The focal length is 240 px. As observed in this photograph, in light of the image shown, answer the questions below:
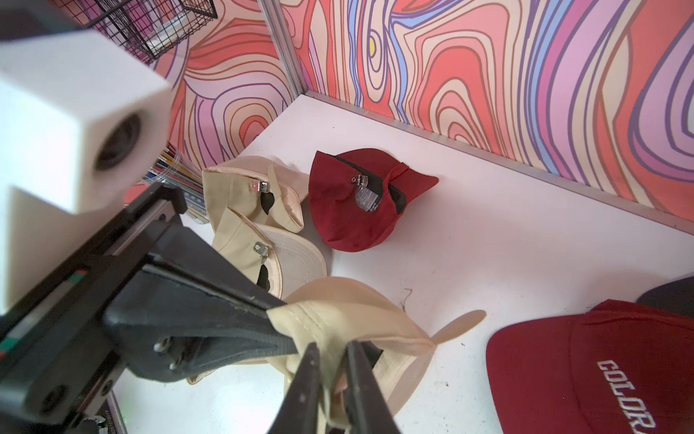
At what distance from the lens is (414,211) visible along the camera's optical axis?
44.4 cm

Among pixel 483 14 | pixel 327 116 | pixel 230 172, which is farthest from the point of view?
pixel 327 116

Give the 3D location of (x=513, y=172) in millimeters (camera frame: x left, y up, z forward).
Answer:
(-321, 74, 437)

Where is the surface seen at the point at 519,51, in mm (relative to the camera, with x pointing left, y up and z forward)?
(-269, 224, 352)

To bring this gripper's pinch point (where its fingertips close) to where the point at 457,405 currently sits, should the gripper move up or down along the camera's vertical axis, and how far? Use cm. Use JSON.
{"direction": "down", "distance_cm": 16.9}

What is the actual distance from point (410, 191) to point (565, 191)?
10.12 inches

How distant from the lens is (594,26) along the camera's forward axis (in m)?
0.292

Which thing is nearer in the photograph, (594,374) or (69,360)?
(69,360)

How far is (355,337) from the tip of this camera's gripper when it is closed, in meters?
0.011

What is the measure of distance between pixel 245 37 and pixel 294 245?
49.9cm

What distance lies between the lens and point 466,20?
0.368 meters

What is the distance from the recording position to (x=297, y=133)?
2.044 ft

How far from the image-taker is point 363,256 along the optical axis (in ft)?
1.387

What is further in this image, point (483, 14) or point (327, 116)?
point (327, 116)

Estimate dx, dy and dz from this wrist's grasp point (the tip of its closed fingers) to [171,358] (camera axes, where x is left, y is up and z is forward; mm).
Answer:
(77, -11, 19)

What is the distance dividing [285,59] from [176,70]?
27.3 centimetres

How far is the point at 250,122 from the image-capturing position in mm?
678

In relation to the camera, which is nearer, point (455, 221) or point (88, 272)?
point (88, 272)

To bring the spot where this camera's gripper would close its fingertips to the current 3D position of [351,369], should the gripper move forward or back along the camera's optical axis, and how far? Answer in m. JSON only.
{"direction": "back", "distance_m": 0.017}

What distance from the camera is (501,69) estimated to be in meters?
0.382

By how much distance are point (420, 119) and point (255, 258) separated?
445mm

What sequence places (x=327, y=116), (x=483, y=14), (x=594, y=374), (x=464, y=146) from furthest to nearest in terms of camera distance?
(x=327, y=116) > (x=464, y=146) > (x=483, y=14) > (x=594, y=374)

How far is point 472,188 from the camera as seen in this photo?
439 millimetres

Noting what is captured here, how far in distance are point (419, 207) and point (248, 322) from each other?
1.290ft

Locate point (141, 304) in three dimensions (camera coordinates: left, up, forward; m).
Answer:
(0.075, -0.032, 0.094)

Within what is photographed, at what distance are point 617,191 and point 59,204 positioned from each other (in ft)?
2.035

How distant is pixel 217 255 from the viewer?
0.401ft
